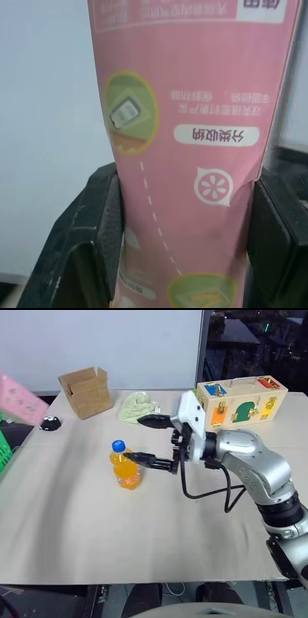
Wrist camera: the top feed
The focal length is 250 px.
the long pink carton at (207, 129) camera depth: 6.5 centimetres
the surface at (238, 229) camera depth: 7.6 centimetres
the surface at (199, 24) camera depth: 6.0 centimetres
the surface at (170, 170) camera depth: 7.1 centimetres
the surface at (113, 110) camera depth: 7.3 centimetres
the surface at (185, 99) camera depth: 6.5 centimetres
